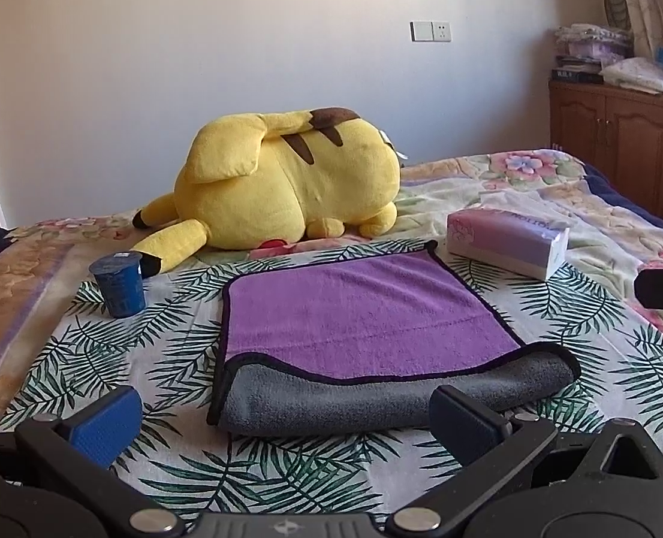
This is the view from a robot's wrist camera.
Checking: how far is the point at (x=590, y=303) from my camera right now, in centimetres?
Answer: 46.1 cm
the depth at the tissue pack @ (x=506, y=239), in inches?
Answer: 21.1 in
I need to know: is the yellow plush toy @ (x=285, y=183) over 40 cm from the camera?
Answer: yep
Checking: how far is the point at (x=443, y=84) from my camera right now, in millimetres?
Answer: 1686 mm
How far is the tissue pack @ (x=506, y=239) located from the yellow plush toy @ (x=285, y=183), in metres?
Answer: 0.355 m
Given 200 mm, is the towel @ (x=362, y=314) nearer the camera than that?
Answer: nope
